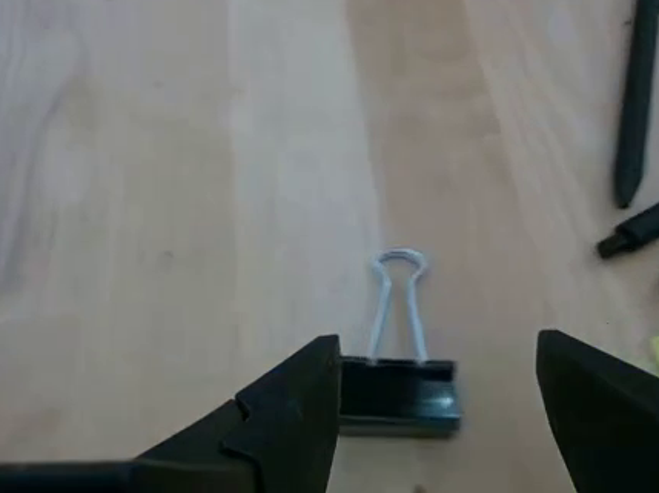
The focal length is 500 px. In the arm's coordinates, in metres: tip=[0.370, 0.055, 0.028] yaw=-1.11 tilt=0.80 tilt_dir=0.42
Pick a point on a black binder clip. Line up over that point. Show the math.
Black binder clip: at (398, 398)
Where the gripper would land: (424, 374)
Offset right in the picture ≈ -0.006 m
Offset up in the picture ≈ -0.006 m
Picture right, in the arm's axes = (cos(yaw), sin(yaw)) = (cos(-1.11), sin(-1.11)) = (0.445, -0.896)
Picture up, in the arm's axes = (-sin(yaw), cos(yaw)) = (0.896, 0.445)
Move = offset right × picture right + offset up × picture up = -0.006 × (0.445, -0.896) + (-0.006) × (0.896, 0.445) = (-0.008, 0.003) m
New position = tip + move = (0.370, 0.055) + (-0.008, 0.003) = (0.362, 0.058) m
Distance to move = √((-0.008)² + 0.003²) = 0.009 m
Lined up to begin with (within 0.02 m)? 0.009 < 0.02, so yes
